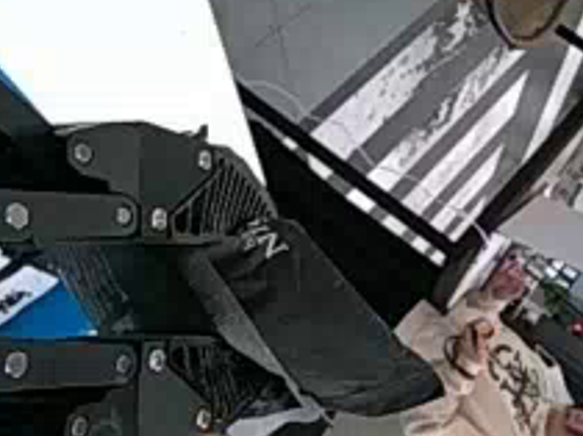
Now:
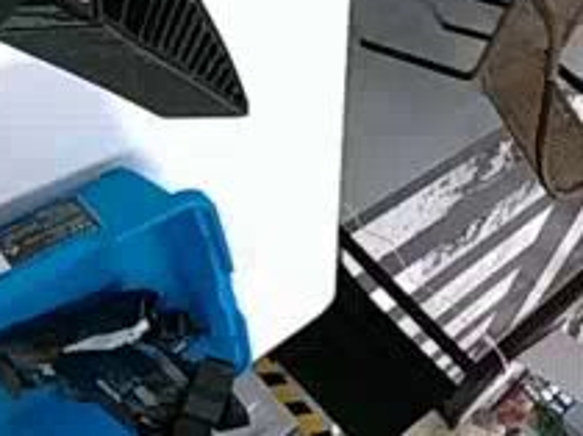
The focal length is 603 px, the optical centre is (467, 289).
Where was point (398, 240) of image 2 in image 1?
[364, 132]
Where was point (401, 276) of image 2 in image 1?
[375, 172]
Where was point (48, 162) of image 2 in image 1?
out of view
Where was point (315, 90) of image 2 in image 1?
out of view
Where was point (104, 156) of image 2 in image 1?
out of view
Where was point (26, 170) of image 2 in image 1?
out of view
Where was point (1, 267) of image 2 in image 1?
out of view
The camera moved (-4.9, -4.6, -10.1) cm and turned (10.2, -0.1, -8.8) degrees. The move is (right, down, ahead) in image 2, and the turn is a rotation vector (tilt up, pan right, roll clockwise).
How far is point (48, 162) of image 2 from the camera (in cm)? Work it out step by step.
Same point in image 1: out of view, so can't triangulate
Depth ≈ 39.5 cm
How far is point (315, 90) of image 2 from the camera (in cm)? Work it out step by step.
Same point in image 1: out of view, so can't triangulate
Depth ≈ 54.6 cm
